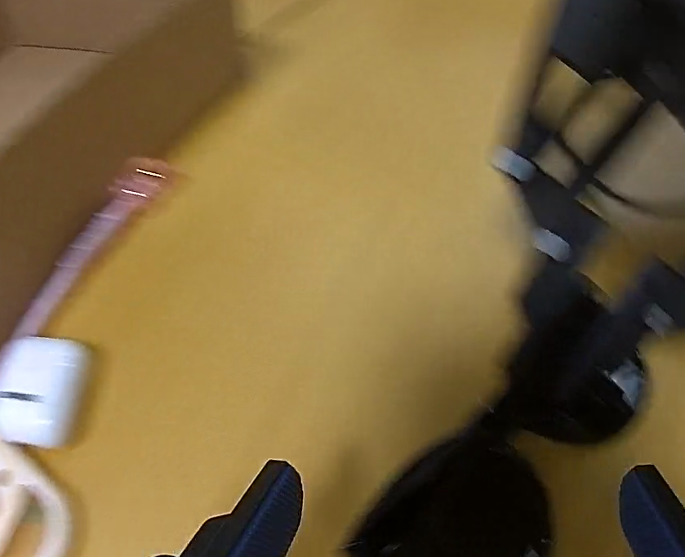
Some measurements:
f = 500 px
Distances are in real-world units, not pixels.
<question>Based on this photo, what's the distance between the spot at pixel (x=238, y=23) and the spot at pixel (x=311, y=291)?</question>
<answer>158 millimetres</answer>
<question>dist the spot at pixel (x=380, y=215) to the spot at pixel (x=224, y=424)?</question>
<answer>112 millimetres</answer>
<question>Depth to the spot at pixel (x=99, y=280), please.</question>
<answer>216 millimetres</answer>
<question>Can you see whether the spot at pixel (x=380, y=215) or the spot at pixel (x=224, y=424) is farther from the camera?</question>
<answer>The spot at pixel (x=380, y=215)</answer>
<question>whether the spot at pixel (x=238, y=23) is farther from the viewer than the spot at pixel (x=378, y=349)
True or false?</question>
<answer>True</answer>
